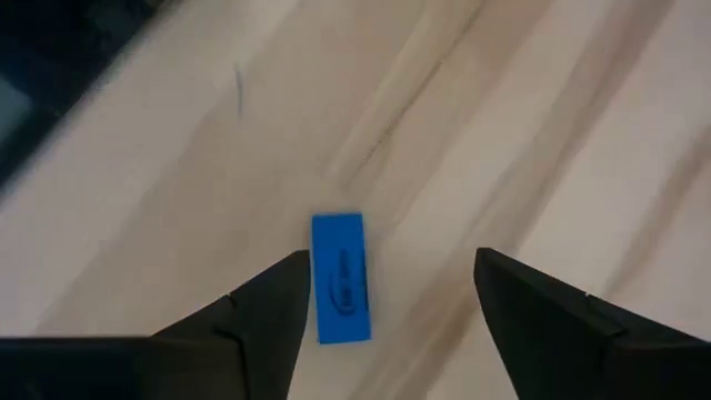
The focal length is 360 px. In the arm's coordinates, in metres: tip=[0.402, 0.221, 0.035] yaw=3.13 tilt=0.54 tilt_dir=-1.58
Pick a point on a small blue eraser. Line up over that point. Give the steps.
Small blue eraser: pixel (337, 228)
Where the gripper would land: (383, 264)
Gap right in the image ~ -0.019 m
Gap up in the image ~ 0.014 m
Image right, in the arm's axes = (cos(yaw), sin(yaw)) = (cos(3.13), sin(3.13)) = (-1.000, 0.012)
Image up, in the arm's axes = (-sin(yaw), cos(yaw)) = (-0.012, -1.000)
Move = gap right * image right + gap up * image up = -0.019 * (-1.000, 0.012) + 0.014 * (-0.012, -1.000) = (0.019, -0.014) m
Goal = tip + move = (0.402, 0.221) + (0.019, -0.014) = (0.421, 0.207) m
Length of the move = sqrt(0.019**2 + (-0.014)**2) = 0.024 m
Lined up before moving (within 0.02 m)? 0.024 >= 0.02, so no
